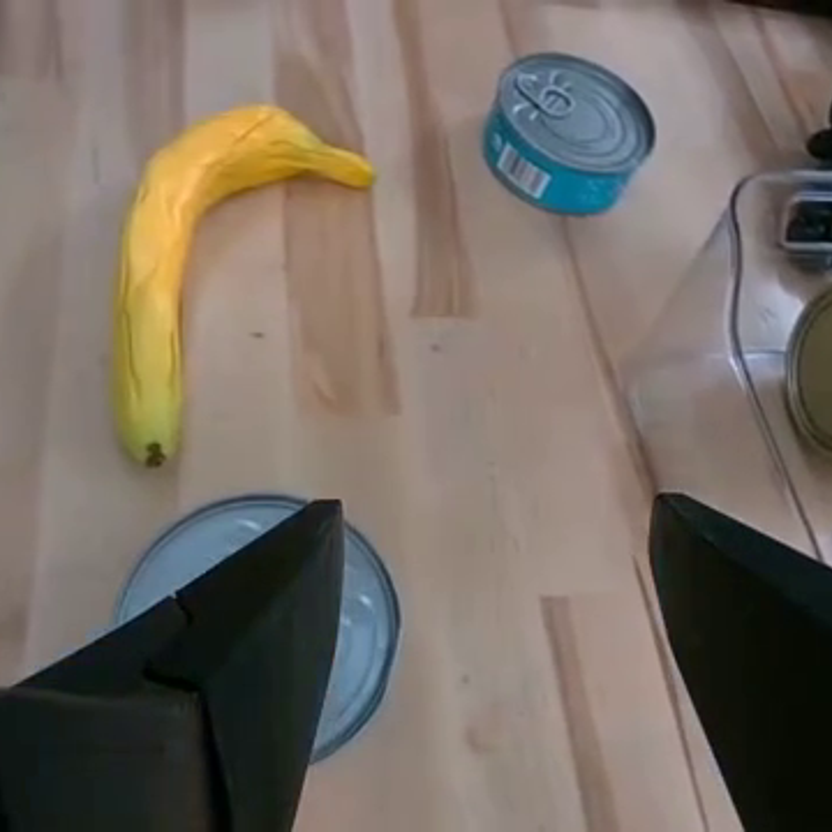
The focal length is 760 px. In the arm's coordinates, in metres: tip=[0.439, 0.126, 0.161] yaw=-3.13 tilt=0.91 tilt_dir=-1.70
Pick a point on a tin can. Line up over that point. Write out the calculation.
Tin can: at (364, 629)
Spot straight below the gripper: (382, 719)
Offset right in the image ~ -0.010 m
Offset up in the image ~ 0.022 m
Image right, in the arm's axes = (cos(yaw), sin(yaw)) = (cos(-3.13), sin(-3.13)) = (-1.000, -0.012)
Image up, in the arm's axes = (-sin(yaw), cos(yaw)) = (0.012, -1.000)
Move = offset right * image right + offset up * image up = -0.010 * (-1.000, -0.012) + 0.022 * (0.012, -1.000) = (0.010, -0.022) m
Target = tip + move = (0.439, 0.126) + (0.010, -0.022) = (0.449, 0.104) m
Distance to move = sqrt(0.010**2 + (-0.022)**2) = 0.024 m
Lined up before the move (within 0.02 m)? 0.024 >= 0.02, so no
